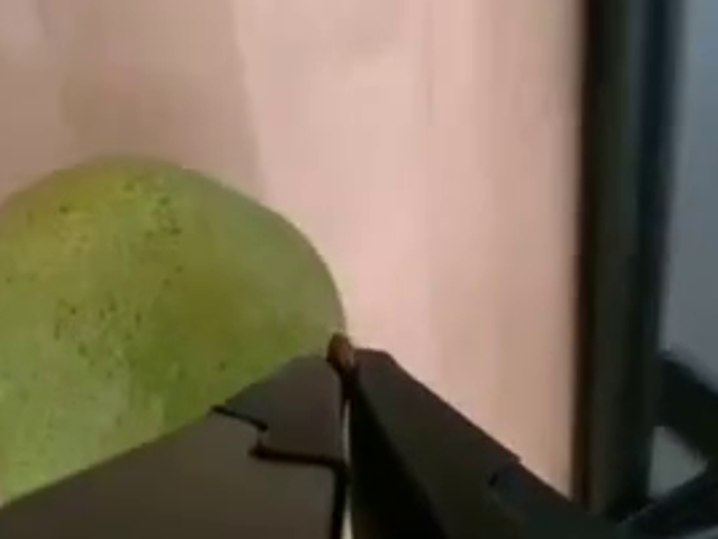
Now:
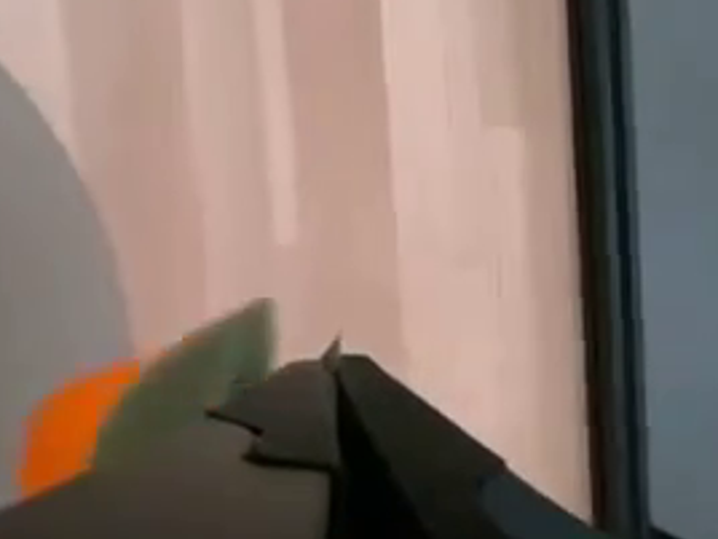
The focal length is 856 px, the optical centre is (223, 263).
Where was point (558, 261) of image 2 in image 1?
[534, 4]
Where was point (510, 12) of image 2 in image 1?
out of view
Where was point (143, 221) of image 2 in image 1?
out of view
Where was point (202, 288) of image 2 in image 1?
out of view
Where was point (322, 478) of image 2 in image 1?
on the gripper
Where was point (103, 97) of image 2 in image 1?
out of view
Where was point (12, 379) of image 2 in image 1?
out of view
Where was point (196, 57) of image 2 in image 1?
out of view
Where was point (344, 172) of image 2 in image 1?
out of view
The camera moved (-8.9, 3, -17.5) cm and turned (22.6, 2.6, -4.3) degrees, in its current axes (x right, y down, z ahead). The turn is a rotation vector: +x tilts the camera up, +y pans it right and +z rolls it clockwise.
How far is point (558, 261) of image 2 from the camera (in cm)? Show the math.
Match in image 1: (534, 4)
Lens distortion: small
With the camera's turn undone = (534, 4) rotated by (-22.6, -2.6, 4.3) degrees = (486, 372)
Parallax in y = 372 - 261 = 111 px
Pixels from centre = 372 - 263 = 109 px
Depth = (focal length * move down - pixels from centre * move ahead) / parallax = (856 * 3 - 109 * (-17.5)) / 111 = (2568 - (-1907.5)) / 111 = 4475.5 / 111 = 40.3 cm
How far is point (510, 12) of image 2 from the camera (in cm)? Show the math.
Match in image 1: out of view, so can't triangulate
Depth: about 39.8 cm
